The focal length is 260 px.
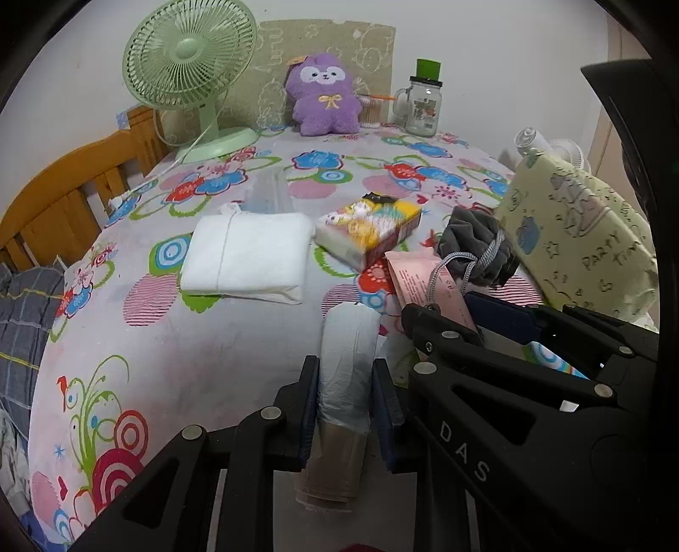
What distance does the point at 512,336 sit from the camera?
0.119 metres

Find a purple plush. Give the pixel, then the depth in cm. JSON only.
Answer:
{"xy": [324, 97], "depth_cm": 39.1}

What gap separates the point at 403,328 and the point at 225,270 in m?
0.117

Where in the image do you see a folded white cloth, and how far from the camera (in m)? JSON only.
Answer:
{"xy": [247, 258], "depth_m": 0.162}

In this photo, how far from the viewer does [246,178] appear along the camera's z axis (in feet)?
0.978

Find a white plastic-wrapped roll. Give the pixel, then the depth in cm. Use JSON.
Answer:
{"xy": [349, 339], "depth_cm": 11.6}

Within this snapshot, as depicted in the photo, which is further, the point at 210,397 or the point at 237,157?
the point at 237,157

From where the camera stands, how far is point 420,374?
70mm

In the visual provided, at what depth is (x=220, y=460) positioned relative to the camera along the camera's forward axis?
6.1cm

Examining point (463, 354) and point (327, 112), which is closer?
point (463, 354)

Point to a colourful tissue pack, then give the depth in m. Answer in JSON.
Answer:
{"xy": [368, 229], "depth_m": 0.179}

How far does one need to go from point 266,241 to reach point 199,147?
1.220 ft

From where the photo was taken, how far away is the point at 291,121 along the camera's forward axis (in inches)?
20.29

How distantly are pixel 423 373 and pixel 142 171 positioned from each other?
0.700 metres

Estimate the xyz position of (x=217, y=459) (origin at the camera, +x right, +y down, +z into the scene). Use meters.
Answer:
(-0.037, 0.048, 0.061)

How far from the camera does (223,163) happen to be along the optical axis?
0.348 m

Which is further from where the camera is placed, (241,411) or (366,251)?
(366,251)

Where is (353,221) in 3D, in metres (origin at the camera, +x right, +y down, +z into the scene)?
(0.008, -0.056, 0.186)

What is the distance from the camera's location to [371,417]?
0.105 m

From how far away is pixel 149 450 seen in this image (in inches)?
3.73

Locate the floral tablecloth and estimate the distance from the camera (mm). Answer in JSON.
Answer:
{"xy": [169, 361], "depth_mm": 133}

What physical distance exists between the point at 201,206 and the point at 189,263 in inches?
5.35
